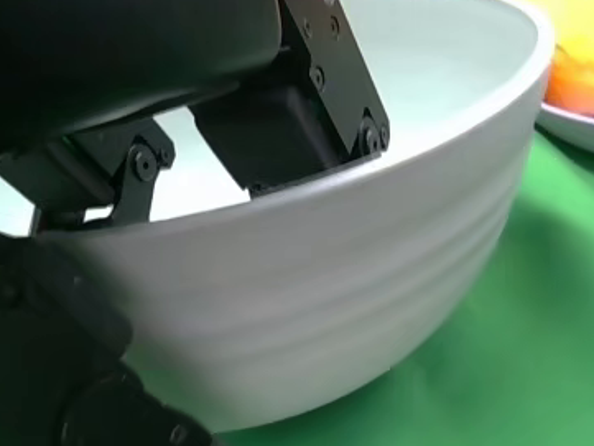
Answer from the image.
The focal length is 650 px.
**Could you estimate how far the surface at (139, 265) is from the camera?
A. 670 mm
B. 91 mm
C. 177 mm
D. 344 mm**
B

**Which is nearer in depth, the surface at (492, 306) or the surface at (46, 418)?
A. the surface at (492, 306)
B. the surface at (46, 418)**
B

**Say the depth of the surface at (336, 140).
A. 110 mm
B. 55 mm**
A

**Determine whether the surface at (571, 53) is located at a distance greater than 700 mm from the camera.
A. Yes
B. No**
B

